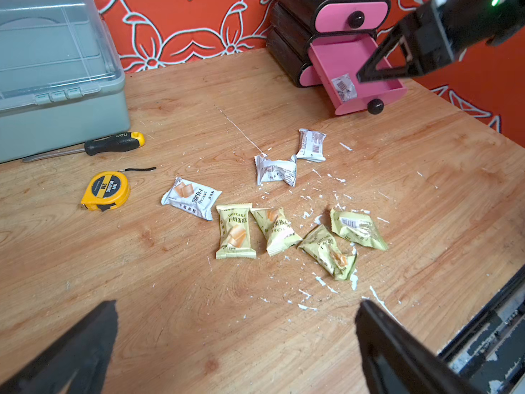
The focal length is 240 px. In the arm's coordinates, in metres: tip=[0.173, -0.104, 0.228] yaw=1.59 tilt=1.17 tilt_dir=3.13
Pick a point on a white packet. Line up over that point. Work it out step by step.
White packet: pixel (190, 196)
Spot straight below the gripper: (217, 362)
Error right in the image ≈ -0.049 m
Error up in the image ≈ 0.192 m
Image right, in the arm's axes = (cos(yaw), sin(yaw)) = (cos(1.59), sin(1.59)) = (-0.019, 1.000)
Image up, in the arm's axes = (-sin(yaw), cos(yaw)) = (-1.000, -0.019)
Move = error right · image right + error up · image up = -0.049 · (-0.019, 1.000) + 0.192 · (-1.000, -0.019) = (-0.191, -0.053) m
New position = tip + move = (0.173, -0.104) + (-0.191, -0.053) = (-0.018, -0.157) m
Distance to move = √((-0.191)² + (-0.053)²) = 0.198 m
Lined up before the move (within 0.02 m)? 0.198 ≥ 0.02, so no
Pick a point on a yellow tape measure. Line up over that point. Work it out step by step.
Yellow tape measure: pixel (107, 193)
Spot straight below the gripper: (217, 362)
Error right in the image ≈ -0.171 m
Error up in the image ≈ 0.188 m
Image right, in the arm's axes = (cos(yaw), sin(yaw)) = (cos(1.59), sin(1.59)) = (-0.019, 1.000)
Image up, in the arm's axes = (-sin(yaw), cos(yaw)) = (-1.000, -0.019)
Move = error right · image right + error up · image up = -0.171 · (-0.019, 1.000) + 0.188 · (-1.000, -0.019) = (-0.185, -0.175) m
New position = tip + move = (0.173, -0.104) + (-0.185, -0.175) = (-0.012, -0.279) m
Distance to move = √((-0.185)² + (-0.175)²) = 0.255 m
Lined up before the move (within 0.02 m)? 0.255 ≥ 0.02, so no
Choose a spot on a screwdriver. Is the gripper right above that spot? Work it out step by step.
Screwdriver: pixel (126, 141)
Spot straight below the gripper: (217, 362)
Error right in the image ≈ -0.171 m
Error up in the image ≈ 0.291 m
Image right, in the arm's axes = (cos(yaw), sin(yaw)) = (cos(1.59), sin(1.59)) = (-0.019, 1.000)
Image up, in the arm's axes = (-sin(yaw), cos(yaw)) = (-1.000, -0.019)
Move = error right · image right + error up · image up = -0.171 · (-0.019, 1.000) + 0.291 · (-1.000, -0.019) = (-0.288, -0.177) m
New position = tip + move = (0.173, -0.104) + (-0.288, -0.177) = (-0.115, -0.281) m
Distance to move = √((-0.288)² + (-0.177)²) = 0.338 m
Lined up (within 0.02 m)? 0.338 ≥ 0.02, so no
